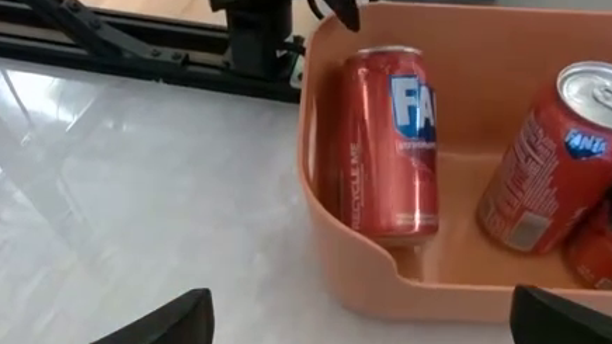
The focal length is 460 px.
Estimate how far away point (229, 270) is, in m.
0.33
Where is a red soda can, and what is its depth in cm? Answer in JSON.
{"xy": [388, 131], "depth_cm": 27.6}
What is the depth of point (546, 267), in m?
0.32
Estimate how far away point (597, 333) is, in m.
0.08
